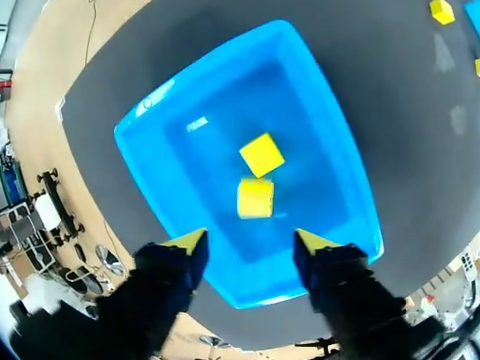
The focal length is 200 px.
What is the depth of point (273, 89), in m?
0.19
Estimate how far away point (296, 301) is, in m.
0.25
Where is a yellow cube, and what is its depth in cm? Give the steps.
Position in the image: (261, 153)
Opposite edges: (253, 141), (270, 170)
Span in pixels = sqrt((270 - 253)^2 + (170 - 141)^2) = 34 px
Real span: about 3.3 cm
Distance = focal length * real span / span in pixels = 200 * 3.3 / 34 = 19.4 cm
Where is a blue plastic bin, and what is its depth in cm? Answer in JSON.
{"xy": [258, 84], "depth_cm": 19.2}
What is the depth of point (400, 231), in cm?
21.2
